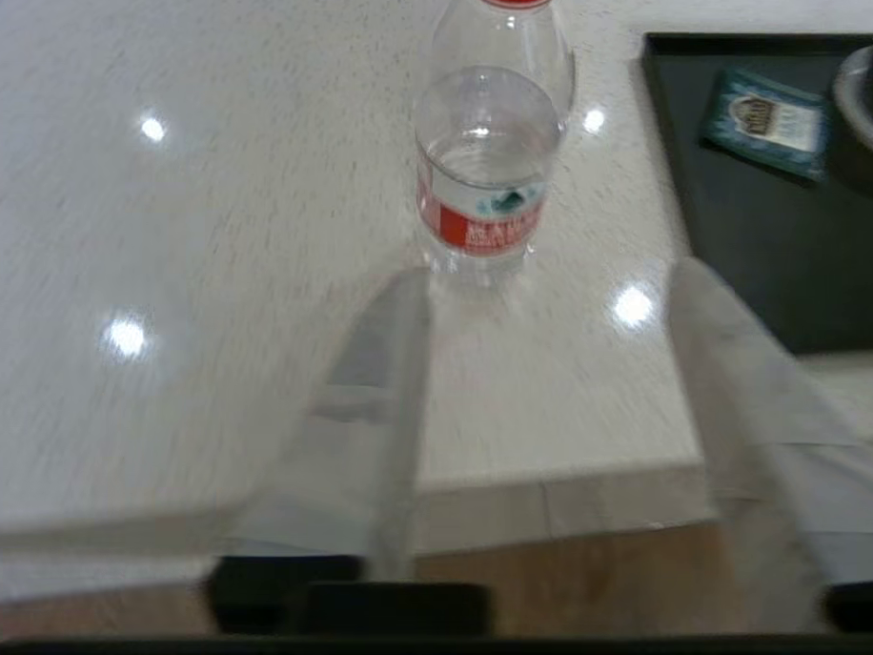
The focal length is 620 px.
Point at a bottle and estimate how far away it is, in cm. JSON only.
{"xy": [493, 103], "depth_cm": 25.6}
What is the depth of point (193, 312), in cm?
36.4
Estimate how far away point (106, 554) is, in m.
0.311
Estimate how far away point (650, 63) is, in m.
0.468
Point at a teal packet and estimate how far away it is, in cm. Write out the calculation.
Pixel: (763, 122)
Endpoints: (711, 102), (826, 141)
Size in the image = sqrt((826 - 711)^2 + (141 - 102)^2) = 121 px
True size: about 8.9 cm
Depth = focal length * true size / size in the image = 620 * 8.9 / 121 = 45.6 cm
